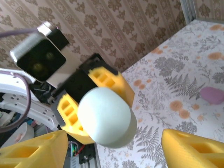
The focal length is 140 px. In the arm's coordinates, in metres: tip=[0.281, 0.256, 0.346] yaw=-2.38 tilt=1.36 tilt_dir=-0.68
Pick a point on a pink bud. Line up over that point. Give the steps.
Pink bud: pixel (212, 95)
Spot straight below the gripper: (118, 138)
Offset right in the image ≈ 0.148 m
Offset up in the image ≈ 0.221 m
Image right, in the arm's axes = (cos(yaw), sin(yaw)) = (cos(-2.38), sin(-2.38)) = (-0.724, -0.690)
Image up, in the arm's axes = (-sin(yaw), cos(yaw)) = (0.690, -0.724)
Move = offset right × image right + offset up × image up = 0.148 × (-0.724, -0.690) + 0.221 × (0.690, -0.724) = (0.045, -0.262) m
New position = tip + move = (0.281, 0.256) + (0.045, -0.262) = (0.326, -0.006) m
Length of the move = √(0.045² + (-0.262)²) = 0.266 m
Lined up before moving (within 0.02 m)? 0.266 ≥ 0.02, so no
